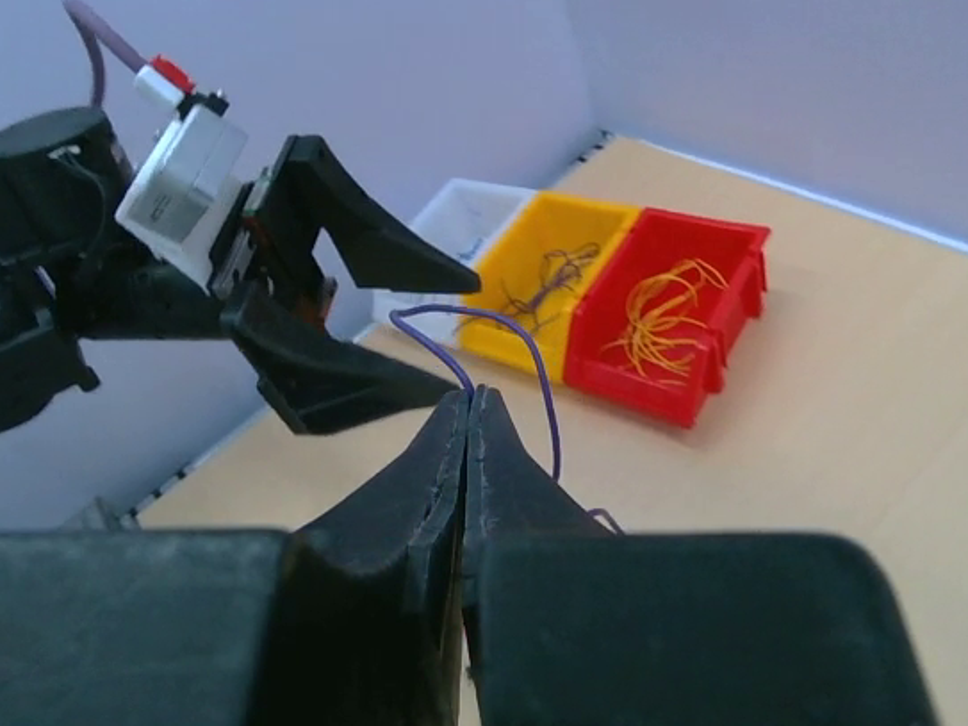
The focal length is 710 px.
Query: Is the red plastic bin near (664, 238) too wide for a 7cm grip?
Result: yes
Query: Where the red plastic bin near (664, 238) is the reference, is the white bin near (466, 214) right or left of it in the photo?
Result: left
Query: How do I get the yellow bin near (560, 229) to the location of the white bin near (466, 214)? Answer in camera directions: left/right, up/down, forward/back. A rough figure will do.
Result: left 10cm, then up 3cm, then forward 9cm
